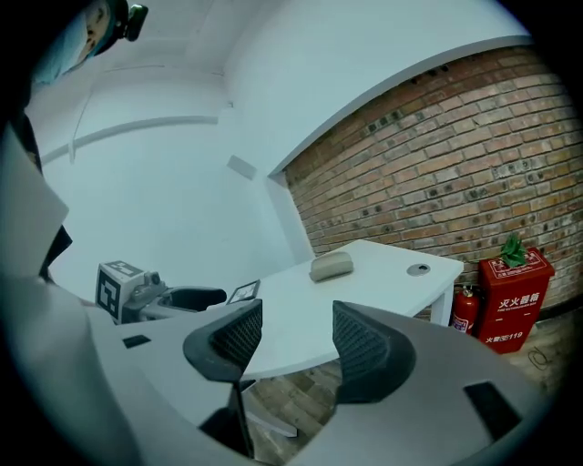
So how far away from us is pixel 322,152 in this picture? Use meters. Answer: Roughly 0.805 m.
Which one is more in the foreground, pixel 340,212 or pixel 259,226? Answer: Pixel 340,212.
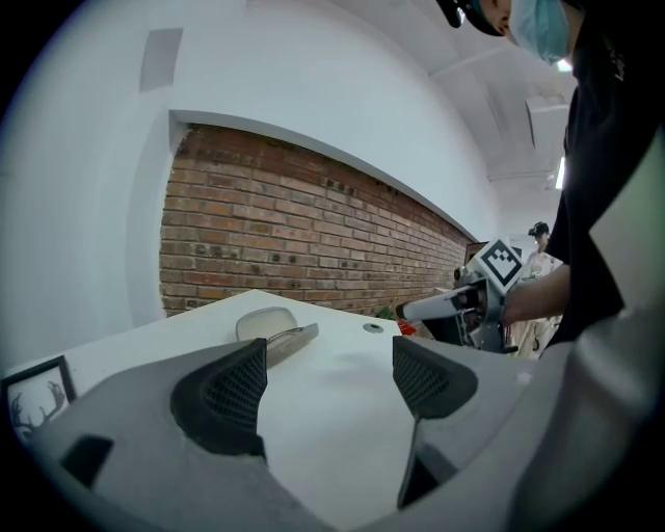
So how far away from us is pixel 304,206 in this picture? Use meters. Answer: Roughly 0.717 m.
Which one is more in the foreground, pixel 296,258 or pixel 411,294? Answer: Pixel 296,258.
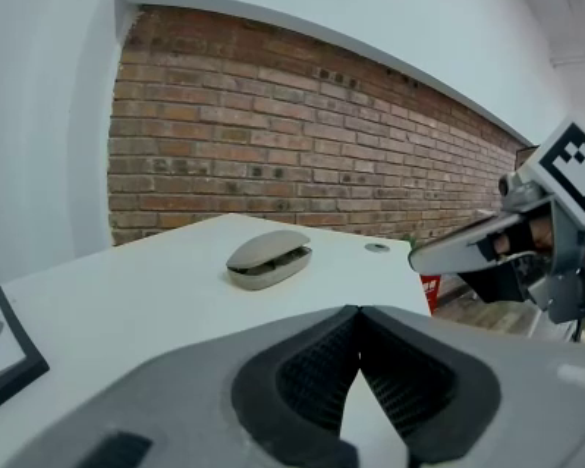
So how far away from us is pixel 367,398 in this picture? Use meters. Answer: Roughly 0.179 m.
Which one is more in the foreground, pixel 464,314 or pixel 335,38? Answer: Pixel 335,38.
